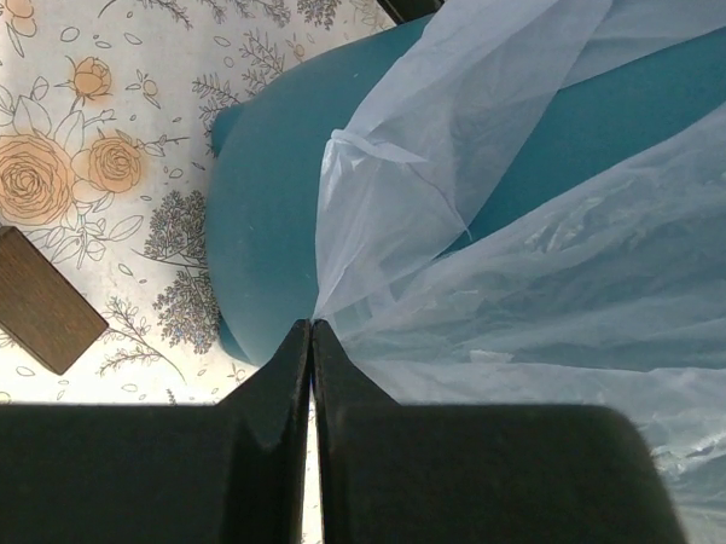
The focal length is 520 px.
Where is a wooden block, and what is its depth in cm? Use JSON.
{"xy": [3, 275], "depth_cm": 20.1}
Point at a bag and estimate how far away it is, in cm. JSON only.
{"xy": [636, 302], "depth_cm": 12.9}
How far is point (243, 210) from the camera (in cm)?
23.2
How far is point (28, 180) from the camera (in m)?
0.219
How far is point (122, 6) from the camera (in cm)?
24.6
